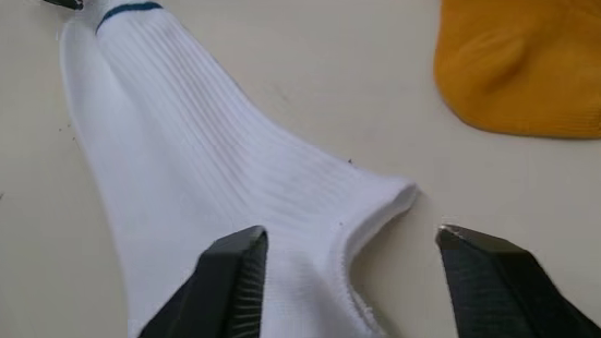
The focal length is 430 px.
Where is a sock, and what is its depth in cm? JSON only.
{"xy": [192, 167], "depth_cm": 16.0}
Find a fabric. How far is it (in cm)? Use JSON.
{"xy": [553, 47], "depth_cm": 14.6}
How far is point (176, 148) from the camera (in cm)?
16.7
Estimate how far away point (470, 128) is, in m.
0.146
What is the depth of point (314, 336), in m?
0.117
